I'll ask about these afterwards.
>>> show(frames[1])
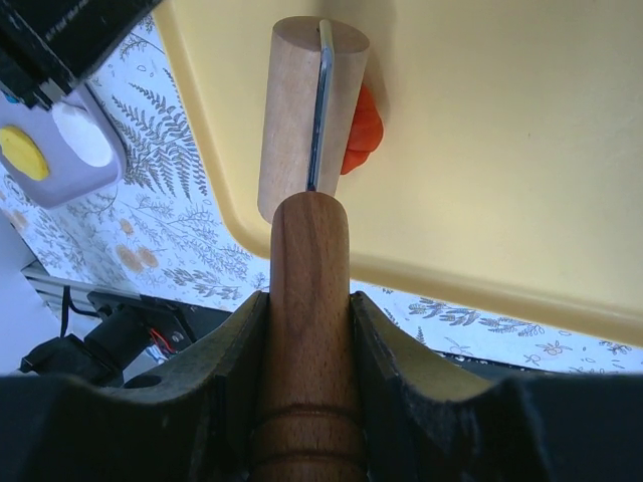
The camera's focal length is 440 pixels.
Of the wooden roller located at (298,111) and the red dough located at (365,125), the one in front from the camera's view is the wooden roller.
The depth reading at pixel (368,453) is 80 mm.
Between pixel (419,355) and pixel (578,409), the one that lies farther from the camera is pixel (419,355).
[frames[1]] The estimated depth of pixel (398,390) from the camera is 67 mm.
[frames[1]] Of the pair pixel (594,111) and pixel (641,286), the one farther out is pixel (641,286).
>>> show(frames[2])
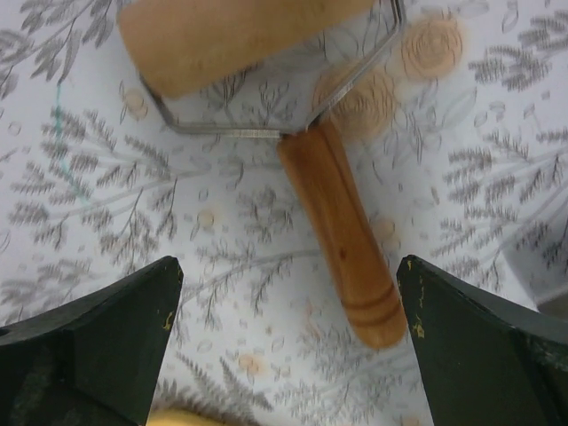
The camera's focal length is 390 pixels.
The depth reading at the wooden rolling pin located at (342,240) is 175 mm.
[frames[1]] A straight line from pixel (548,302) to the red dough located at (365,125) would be 147 mm long.
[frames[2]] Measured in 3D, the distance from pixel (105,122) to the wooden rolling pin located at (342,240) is 133 mm.
